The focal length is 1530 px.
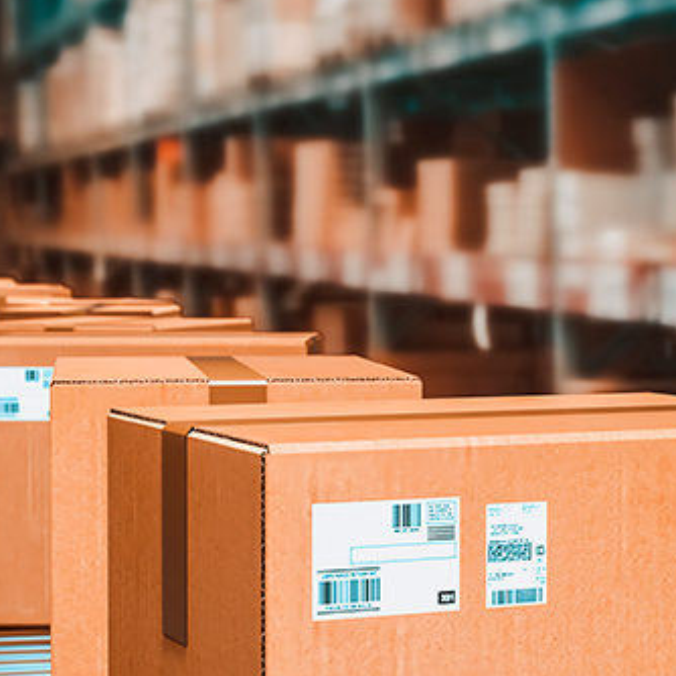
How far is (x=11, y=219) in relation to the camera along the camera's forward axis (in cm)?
1488

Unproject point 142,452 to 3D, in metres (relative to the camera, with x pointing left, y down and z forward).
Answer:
(0.13, 0.08, 1.02)

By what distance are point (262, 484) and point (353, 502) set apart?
0.06m

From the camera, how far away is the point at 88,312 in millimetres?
3142

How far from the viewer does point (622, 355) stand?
4.14 metres

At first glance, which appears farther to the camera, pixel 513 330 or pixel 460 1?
pixel 513 330

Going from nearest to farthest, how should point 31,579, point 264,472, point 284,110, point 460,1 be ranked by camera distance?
point 264,472 → point 31,579 → point 460,1 → point 284,110

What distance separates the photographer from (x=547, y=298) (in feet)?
10.6

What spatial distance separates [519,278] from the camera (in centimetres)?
337

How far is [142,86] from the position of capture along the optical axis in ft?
24.4

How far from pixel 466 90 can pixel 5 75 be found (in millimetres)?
11111

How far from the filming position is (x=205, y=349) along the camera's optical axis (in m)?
1.88

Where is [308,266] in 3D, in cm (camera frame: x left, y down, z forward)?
(10, -23, 496)

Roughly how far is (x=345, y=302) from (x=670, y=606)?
562cm

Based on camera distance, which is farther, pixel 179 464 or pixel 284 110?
pixel 284 110

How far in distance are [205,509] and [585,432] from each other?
0.76 feet

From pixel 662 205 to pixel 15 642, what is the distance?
1.88 m

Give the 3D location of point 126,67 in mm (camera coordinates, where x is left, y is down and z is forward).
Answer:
(1115, -1424, 7973)

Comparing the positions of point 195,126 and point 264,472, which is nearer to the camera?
point 264,472

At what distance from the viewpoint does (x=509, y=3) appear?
335 cm

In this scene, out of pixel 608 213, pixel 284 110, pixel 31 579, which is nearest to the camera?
pixel 31 579

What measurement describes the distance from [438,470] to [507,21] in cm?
270

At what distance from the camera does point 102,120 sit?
8774 mm
